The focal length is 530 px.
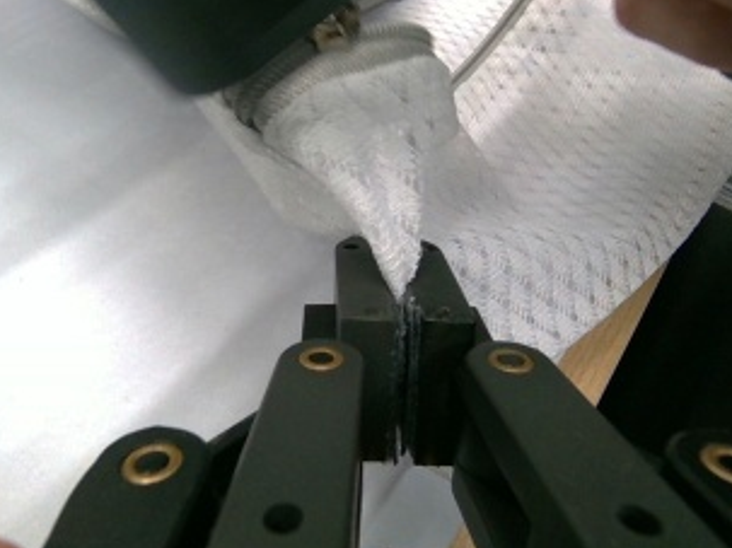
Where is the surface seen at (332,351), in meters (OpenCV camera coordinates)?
(-0.005, 0.011, 0.073)

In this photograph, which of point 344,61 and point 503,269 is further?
point 503,269

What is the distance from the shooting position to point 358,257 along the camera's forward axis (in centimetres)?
9.8

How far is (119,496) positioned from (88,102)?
0.457 feet

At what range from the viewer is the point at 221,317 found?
125 millimetres

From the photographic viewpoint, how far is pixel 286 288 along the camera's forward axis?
13.1 centimetres

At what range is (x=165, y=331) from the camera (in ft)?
0.40

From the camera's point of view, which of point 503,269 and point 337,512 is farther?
point 503,269

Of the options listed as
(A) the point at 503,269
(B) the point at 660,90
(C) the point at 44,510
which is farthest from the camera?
(B) the point at 660,90

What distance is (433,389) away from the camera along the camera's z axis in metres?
0.08

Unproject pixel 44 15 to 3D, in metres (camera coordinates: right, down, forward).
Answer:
(-0.110, -0.088, 0.170)

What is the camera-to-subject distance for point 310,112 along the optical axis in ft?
0.32

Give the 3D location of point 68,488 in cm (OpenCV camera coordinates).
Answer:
(-6.0, 4.3, 10.2)

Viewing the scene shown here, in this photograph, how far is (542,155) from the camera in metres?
0.16

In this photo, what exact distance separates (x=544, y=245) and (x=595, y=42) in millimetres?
97

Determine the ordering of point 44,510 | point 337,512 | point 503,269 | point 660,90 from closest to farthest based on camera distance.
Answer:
1. point 337,512
2. point 44,510
3. point 503,269
4. point 660,90

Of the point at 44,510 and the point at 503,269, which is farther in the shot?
the point at 503,269

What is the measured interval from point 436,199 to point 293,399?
0.08 meters

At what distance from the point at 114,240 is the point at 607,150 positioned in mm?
145

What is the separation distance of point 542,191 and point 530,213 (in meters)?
0.01

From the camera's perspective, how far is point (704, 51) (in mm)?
112

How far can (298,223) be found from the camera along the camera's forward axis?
0.14 meters

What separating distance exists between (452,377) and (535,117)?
11.9cm
